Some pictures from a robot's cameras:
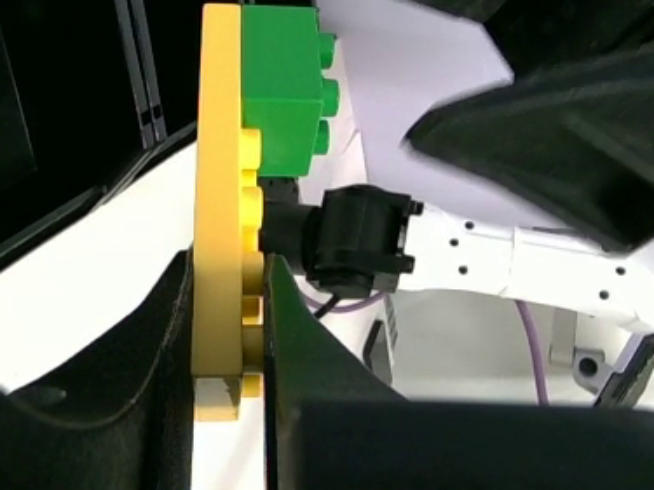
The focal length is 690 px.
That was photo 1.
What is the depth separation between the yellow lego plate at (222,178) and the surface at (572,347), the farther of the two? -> Approximately 827 mm.
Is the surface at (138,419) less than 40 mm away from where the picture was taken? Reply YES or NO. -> NO.
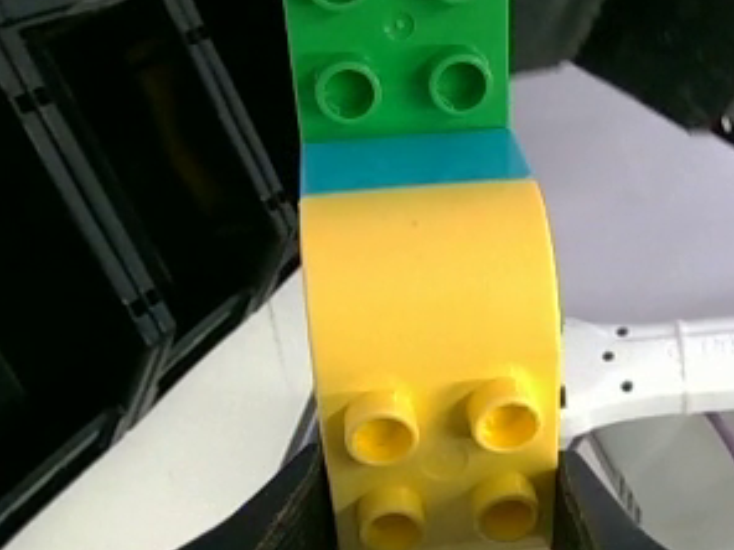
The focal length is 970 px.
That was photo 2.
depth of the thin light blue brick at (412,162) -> Approximately 136 mm.
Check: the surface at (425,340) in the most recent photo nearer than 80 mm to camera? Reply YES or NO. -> NO.
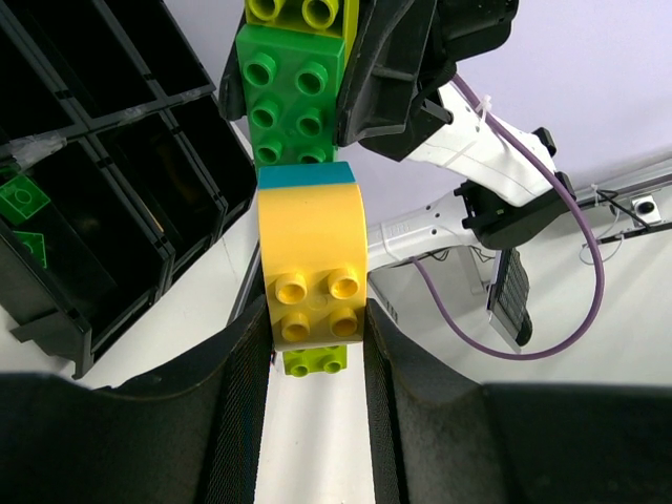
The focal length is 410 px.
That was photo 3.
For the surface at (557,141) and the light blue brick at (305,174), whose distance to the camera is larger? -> The surface at (557,141).
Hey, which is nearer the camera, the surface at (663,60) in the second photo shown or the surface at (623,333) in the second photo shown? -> The surface at (663,60) in the second photo shown.
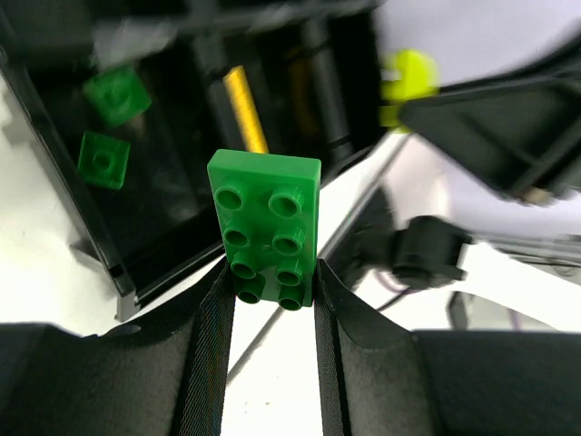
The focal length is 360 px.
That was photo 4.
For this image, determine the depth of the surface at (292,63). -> Approximately 339 mm.
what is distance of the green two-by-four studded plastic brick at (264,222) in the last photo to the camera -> Approximately 111 mm.
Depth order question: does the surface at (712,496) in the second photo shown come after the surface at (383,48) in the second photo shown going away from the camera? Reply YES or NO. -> YES.
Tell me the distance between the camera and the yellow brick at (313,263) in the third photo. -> Approximately 123 mm.
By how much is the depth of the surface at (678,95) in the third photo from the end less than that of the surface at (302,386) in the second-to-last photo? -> 469 mm.
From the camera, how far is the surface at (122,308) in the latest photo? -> Approximately 236 mm.
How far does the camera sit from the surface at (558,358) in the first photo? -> Approximately 982 mm.
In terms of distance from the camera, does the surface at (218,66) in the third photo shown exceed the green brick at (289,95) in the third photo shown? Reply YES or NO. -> YES.
